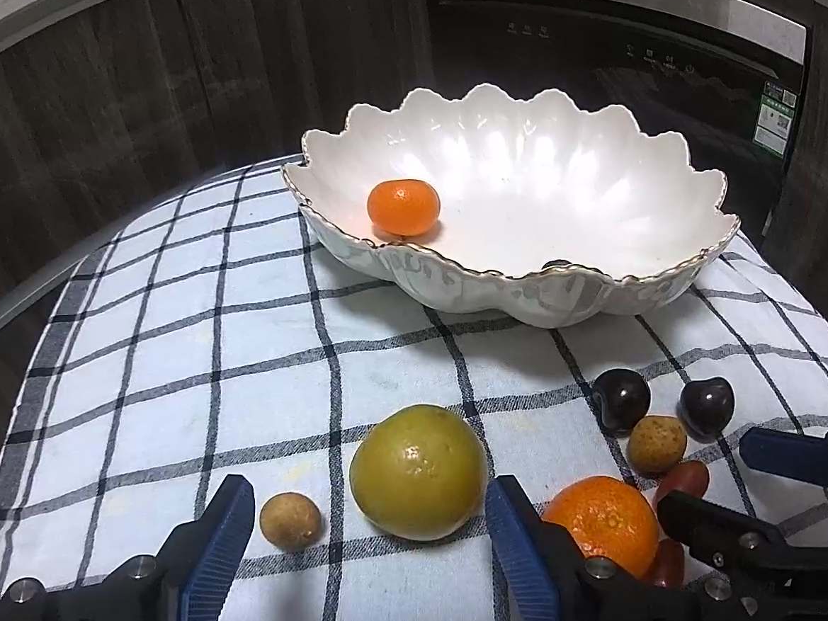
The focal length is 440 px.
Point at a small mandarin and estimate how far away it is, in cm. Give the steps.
Pixel: (403, 208)
Endpoints: (367, 207), (440, 207)
Size in pixels = 440 − 367 = 73 px
Physical size ≈ 4.5 cm
Distance = focal length × physical size ÷ size in pixels = 440 × 4.5 ÷ 73 = 27.1 cm
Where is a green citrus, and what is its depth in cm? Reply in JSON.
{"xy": [418, 471], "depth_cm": 13.3}
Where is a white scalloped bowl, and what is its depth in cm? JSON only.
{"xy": [516, 300], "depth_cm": 17.1}
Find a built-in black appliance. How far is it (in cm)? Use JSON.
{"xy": [622, 66], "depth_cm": 38.7}
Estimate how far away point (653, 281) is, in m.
0.150
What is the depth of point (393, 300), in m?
0.248
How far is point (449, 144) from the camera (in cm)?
33.0
